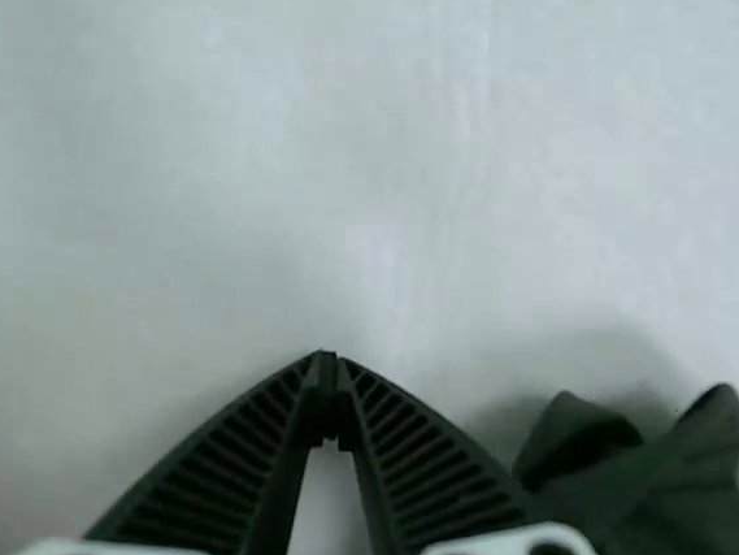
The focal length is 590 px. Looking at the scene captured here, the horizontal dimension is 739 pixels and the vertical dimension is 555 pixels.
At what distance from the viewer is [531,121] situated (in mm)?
127

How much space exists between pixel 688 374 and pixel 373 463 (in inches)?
2.84

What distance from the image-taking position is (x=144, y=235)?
12.9 cm

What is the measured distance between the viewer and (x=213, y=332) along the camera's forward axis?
0.417 feet

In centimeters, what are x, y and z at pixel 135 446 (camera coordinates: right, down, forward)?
(-5.1, 3.7, 12.7)

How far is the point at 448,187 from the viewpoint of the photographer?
0.126m

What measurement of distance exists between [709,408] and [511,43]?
0.086 m

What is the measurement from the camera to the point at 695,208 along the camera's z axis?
124 mm

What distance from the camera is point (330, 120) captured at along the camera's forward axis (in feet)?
0.420

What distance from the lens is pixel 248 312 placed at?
12.7cm

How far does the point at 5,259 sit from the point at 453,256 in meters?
0.098

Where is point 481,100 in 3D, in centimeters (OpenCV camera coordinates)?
(2.4, -3.8, 12.7)

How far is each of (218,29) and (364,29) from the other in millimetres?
32

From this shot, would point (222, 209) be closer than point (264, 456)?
No

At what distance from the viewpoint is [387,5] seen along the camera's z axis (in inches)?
5.06

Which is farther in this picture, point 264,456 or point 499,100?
point 499,100

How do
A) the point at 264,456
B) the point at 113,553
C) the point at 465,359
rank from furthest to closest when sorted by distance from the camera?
1. the point at 465,359
2. the point at 264,456
3. the point at 113,553

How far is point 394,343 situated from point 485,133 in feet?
0.161

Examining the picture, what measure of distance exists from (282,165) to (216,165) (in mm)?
15

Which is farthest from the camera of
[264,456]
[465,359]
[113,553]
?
[465,359]

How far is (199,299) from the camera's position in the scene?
12.8 cm

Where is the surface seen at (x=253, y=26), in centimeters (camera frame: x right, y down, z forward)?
(-2.5, -5.5, 13.0)

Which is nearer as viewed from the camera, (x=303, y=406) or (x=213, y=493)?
(x=213, y=493)
